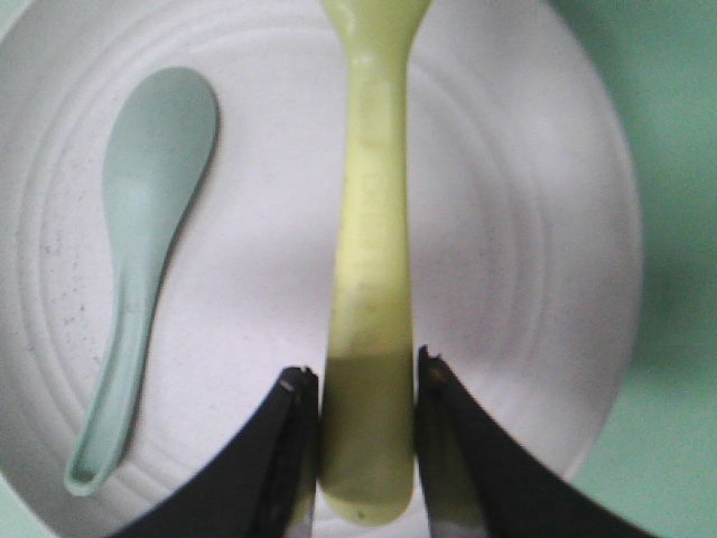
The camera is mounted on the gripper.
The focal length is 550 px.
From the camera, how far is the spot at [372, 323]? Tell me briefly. Seen from the camera, the spot at [372, 323] lies at a depth of 108 mm.
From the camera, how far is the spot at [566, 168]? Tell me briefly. Seen from the camera, the spot at [566, 168] lies at a depth of 167 mm.
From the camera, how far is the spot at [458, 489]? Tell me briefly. Seen from the camera, the spot at [458, 489] lies at a depth of 77 mm.
